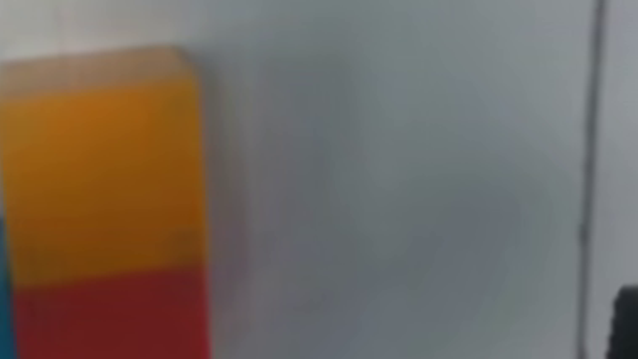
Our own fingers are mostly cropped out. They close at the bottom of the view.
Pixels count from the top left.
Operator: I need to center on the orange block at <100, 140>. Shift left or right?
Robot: left
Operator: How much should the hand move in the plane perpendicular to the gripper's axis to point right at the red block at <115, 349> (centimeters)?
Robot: left 1.6 centimeters, then down 5.3 centimeters
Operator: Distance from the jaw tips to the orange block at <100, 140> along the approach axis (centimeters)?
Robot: 7.9 centimeters
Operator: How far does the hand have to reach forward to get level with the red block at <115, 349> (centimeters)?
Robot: 7.1 centimeters
